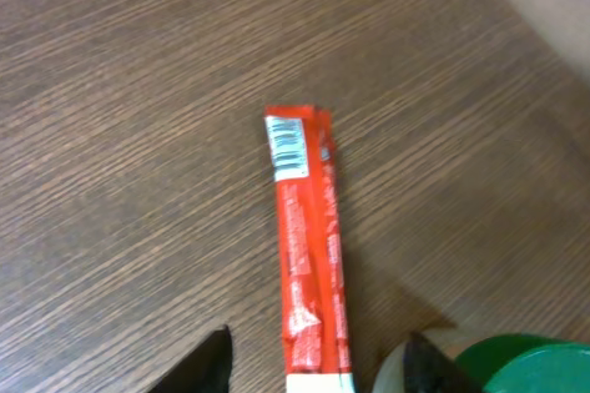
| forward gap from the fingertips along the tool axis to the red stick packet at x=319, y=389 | 4.7 cm |
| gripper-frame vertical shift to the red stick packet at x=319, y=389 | down 6.9 cm |
